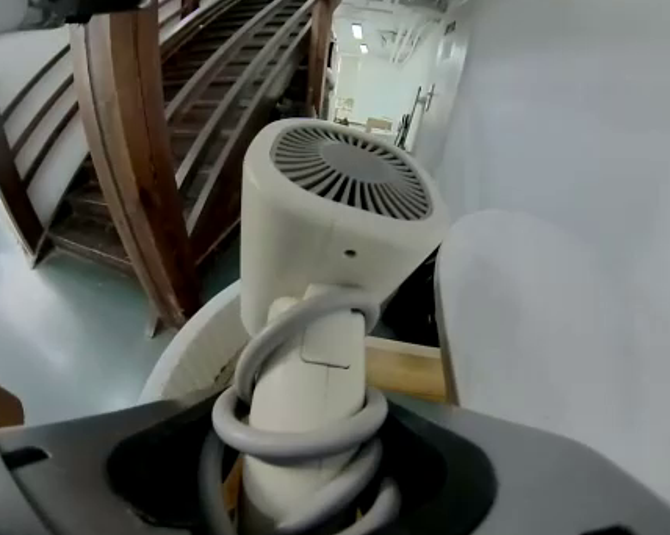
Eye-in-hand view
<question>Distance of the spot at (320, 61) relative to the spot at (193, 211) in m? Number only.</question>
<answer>1.846</answer>
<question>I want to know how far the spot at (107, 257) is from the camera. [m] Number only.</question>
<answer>0.880</answer>
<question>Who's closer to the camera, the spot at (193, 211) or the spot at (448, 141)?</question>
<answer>spot at (193, 211)</answer>
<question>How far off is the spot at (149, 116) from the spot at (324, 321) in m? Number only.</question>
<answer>0.679</answer>
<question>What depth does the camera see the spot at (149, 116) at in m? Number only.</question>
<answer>0.420</answer>
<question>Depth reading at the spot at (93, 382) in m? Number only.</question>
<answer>0.619</answer>
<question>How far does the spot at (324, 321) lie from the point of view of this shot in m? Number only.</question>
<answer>0.088</answer>
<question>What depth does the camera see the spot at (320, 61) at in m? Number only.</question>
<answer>1.757</answer>
